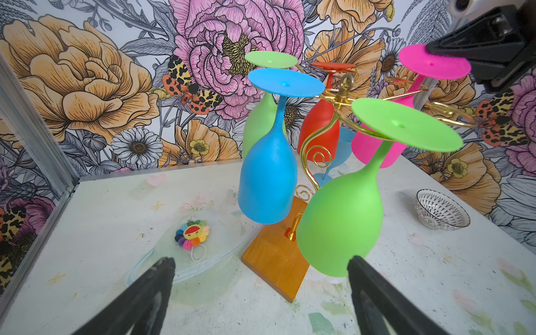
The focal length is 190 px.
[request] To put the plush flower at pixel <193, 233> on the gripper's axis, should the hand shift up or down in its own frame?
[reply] It's down in the gripper's frame.
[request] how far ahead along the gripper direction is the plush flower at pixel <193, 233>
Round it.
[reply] That'd be 24cm.
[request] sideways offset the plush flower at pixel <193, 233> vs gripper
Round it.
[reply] 14cm left, roughly.
